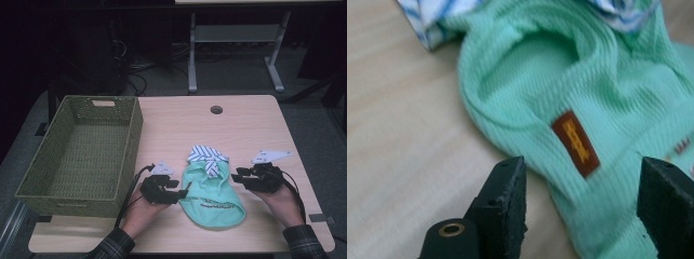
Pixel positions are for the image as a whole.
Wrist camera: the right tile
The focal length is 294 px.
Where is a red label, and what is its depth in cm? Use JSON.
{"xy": [575, 143], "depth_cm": 13.5}
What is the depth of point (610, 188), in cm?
12.4
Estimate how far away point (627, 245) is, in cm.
12.5
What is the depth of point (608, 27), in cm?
15.6
